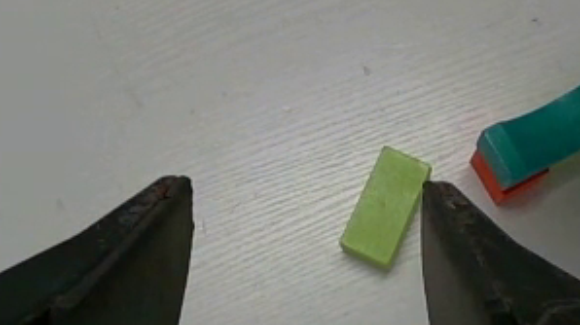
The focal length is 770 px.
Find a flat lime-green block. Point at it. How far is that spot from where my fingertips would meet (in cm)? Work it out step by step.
Where the fingertips would meet: pixel (302, 198), depth ≈ 14.9 cm
Flat lime-green block: pixel (386, 205), depth ≈ 34.7 cm
Forward = object depth − fingertip depth = 34.7 − 14.9 = 19.8 cm
Right of the fingertips ≈ 3.1 cm
Down from the fingertips ≈ 2.5 cm
Total distance = √(forward² + right² + down²) = √(19.8² + 3.1² + 2.5²) = 20.2 cm
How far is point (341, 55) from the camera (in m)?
0.393
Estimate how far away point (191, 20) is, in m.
0.404
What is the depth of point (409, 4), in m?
0.399
